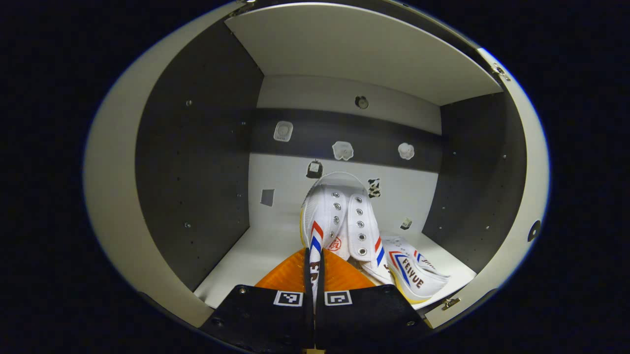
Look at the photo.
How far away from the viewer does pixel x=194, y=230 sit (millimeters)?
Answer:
143mm
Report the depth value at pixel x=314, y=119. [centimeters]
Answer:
30.5cm
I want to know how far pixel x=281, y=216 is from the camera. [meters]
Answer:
0.347m
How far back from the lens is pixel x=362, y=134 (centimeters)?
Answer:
31.2cm
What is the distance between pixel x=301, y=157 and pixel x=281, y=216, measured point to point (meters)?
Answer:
0.160m
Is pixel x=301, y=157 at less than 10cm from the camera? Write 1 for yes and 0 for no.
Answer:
0
